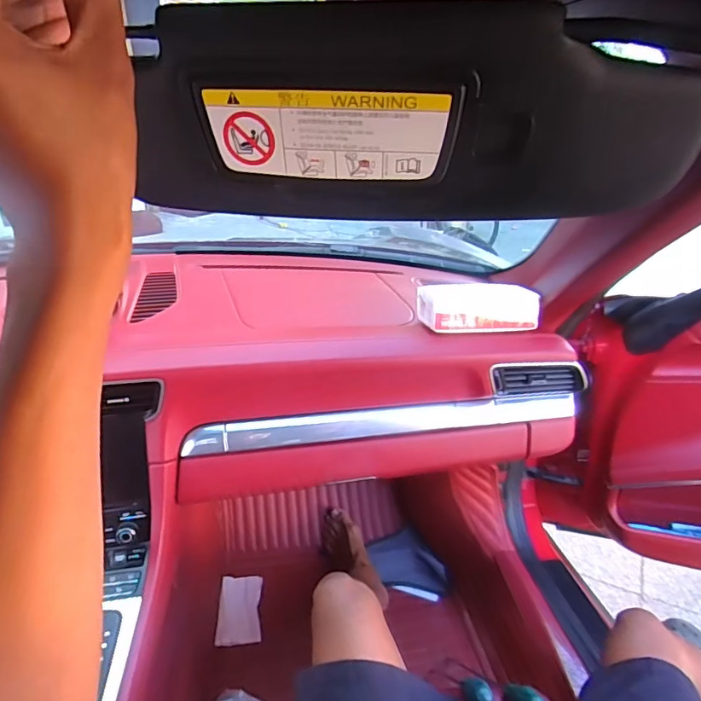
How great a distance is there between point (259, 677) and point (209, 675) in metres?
0.086

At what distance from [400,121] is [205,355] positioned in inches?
19.66

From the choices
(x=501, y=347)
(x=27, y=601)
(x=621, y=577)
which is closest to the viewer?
(x=27, y=601)

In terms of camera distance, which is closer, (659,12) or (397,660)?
(659,12)

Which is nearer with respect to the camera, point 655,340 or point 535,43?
point 535,43

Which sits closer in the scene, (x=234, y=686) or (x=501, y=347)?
(x=501, y=347)

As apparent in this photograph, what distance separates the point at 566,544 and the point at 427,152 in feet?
4.757

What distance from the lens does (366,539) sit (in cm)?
119.8

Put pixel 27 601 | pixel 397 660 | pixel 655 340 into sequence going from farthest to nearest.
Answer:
1. pixel 655 340
2. pixel 397 660
3. pixel 27 601

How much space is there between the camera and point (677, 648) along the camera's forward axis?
2.179ft

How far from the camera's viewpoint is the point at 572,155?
288mm

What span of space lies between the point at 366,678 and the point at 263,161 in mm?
520

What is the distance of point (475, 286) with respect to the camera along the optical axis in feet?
2.304

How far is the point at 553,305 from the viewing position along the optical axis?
0.658 metres

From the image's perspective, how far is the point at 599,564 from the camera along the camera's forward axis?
138.3 cm

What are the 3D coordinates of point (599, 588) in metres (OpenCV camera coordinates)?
(0.651, 0.625, 1.336)

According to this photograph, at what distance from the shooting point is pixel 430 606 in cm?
103.0

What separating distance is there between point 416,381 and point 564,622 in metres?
0.497

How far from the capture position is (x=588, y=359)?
0.954 meters

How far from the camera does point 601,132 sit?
279 millimetres

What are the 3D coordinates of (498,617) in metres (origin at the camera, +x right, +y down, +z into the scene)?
(0.262, 0.474, 0.904)

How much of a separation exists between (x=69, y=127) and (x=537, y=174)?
0.239 meters

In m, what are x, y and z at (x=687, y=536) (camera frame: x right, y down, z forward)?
(0.574, 0.317, 0.867)
